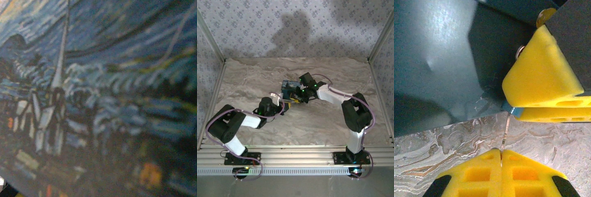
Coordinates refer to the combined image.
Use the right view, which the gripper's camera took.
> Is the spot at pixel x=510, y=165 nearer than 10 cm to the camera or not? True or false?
True.
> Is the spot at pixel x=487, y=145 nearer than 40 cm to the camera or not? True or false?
True.
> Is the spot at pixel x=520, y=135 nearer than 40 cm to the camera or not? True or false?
True.
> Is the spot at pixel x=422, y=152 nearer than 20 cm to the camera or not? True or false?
True.
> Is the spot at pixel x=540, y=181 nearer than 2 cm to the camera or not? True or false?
False.
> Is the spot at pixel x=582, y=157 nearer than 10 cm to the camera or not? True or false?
False.
